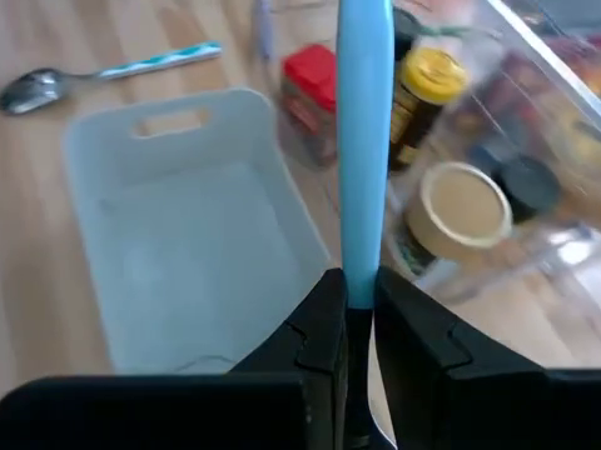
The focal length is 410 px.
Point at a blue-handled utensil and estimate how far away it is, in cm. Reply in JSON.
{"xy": [43, 86], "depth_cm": 35.7}
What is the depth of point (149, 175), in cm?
32.7
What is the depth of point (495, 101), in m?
0.383
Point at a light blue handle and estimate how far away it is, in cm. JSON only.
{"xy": [359, 225], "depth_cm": 9.3}
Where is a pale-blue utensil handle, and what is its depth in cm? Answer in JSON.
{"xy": [207, 50], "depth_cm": 42.1}
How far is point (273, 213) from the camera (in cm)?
34.8
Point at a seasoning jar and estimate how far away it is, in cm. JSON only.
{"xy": [309, 66], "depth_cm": 32.6}
